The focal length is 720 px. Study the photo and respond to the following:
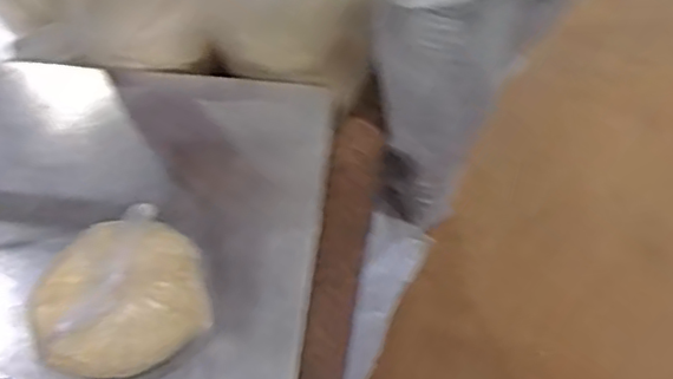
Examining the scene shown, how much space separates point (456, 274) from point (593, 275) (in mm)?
299

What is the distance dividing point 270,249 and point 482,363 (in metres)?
0.834

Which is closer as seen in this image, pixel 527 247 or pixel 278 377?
pixel 278 377

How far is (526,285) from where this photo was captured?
1555mm

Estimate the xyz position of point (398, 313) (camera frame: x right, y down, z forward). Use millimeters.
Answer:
(132, 263, 1515)

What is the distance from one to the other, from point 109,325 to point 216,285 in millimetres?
125

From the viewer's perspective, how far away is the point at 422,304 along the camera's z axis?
5.020ft

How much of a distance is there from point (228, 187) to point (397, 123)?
0.838ft

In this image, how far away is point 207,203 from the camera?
868mm

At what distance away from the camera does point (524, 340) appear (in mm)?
1533

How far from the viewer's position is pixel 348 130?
1010 millimetres

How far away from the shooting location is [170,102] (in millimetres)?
907

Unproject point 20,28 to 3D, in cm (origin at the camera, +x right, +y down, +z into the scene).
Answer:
(-44.6, -22.6, 104.6)

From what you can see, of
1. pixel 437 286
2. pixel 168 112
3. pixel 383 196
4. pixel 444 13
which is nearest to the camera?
pixel 444 13

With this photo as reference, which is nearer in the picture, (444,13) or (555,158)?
(444,13)

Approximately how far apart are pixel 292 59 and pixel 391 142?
0.191m

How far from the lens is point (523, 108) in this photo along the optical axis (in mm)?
1556

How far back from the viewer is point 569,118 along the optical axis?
5.091ft

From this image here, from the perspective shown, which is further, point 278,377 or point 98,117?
point 98,117

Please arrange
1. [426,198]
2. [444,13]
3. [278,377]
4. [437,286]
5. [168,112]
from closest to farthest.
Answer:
[444,13]
[278,377]
[168,112]
[426,198]
[437,286]

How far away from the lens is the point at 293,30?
0.886 meters

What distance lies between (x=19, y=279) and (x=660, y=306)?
4.096ft

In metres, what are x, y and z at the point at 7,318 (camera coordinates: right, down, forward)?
(-0.389, 0.153, 0.862)
